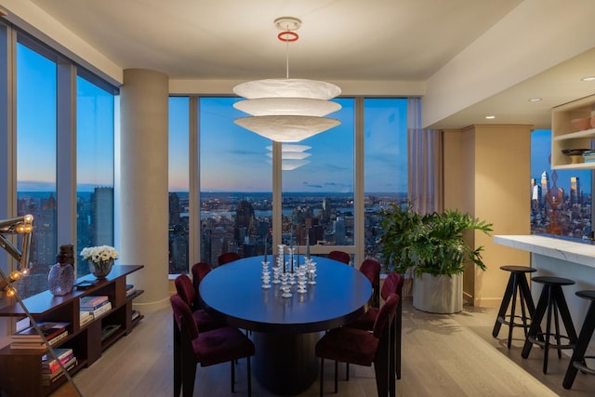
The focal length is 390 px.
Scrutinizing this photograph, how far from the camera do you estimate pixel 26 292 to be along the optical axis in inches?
134

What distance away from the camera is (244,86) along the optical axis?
3029mm

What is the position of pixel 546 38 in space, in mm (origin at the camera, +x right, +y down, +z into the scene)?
(1831, -1177, 2846)

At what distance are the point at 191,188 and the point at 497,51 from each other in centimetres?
412

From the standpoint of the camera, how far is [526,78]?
10.1 ft

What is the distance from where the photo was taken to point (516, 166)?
17.0 feet

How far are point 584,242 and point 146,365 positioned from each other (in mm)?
4576

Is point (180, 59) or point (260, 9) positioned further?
point (180, 59)

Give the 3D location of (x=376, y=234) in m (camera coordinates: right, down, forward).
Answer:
(1.17, 0.54, 5.74)

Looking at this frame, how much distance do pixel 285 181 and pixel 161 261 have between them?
6.71ft

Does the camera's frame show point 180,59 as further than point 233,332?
Yes

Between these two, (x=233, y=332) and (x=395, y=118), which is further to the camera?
(x=395, y=118)

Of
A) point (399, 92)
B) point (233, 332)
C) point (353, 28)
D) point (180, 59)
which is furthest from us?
point (399, 92)

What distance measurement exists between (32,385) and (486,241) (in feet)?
17.1

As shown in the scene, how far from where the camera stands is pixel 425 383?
312 centimetres

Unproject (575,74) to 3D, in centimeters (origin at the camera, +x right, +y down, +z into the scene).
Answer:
(215, -96, 299)

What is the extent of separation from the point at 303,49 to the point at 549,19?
2.24 metres

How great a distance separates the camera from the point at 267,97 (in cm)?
308

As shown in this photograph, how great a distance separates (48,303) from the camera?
118 inches

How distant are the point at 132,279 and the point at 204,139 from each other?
84.9 inches

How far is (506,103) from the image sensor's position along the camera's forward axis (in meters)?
3.94

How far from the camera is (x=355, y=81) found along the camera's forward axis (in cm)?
544

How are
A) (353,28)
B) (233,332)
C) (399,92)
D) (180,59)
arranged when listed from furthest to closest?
1. (399,92)
2. (180,59)
3. (353,28)
4. (233,332)
